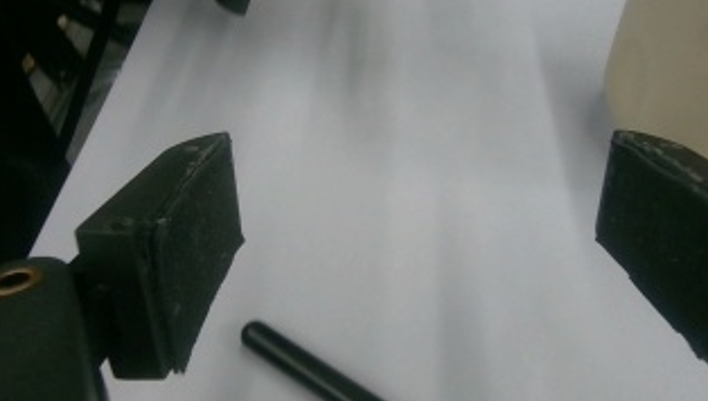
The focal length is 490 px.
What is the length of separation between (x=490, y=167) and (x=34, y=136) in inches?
13.42

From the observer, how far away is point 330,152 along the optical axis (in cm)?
25.9

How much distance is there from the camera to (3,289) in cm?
6.8

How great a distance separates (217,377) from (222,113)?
0.149 meters

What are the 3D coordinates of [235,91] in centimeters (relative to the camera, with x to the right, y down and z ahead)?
(-7.1, -6.6, 29.6)

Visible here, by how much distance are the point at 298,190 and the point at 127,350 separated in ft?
0.574

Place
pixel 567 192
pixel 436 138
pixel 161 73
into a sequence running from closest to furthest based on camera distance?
pixel 567 192 → pixel 436 138 → pixel 161 73

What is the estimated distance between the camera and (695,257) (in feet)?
0.246

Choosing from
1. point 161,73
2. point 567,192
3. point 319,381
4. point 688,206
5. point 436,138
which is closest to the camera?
point 688,206

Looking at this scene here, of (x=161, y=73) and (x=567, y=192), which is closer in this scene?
(x=567, y=192)

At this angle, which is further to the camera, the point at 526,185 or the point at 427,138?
the point at 427,138

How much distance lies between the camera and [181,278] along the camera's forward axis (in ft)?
0.257

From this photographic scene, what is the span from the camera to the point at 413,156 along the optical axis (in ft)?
0.819

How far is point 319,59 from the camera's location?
30.3 centimetres

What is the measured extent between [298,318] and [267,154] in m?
0.095

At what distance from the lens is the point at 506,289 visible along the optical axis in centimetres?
20.4

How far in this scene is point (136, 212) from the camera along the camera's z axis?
72mm

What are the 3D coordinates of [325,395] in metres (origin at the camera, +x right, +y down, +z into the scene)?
(-0.010, 0.071, 0.183)

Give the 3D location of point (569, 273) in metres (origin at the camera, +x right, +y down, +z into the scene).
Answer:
(0.091, 0.031, 0.203)

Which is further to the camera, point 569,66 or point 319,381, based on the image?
point 569,66

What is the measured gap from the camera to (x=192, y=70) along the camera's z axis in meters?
0.312

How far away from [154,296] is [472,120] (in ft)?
0.704

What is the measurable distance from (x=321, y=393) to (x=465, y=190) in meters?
0.112
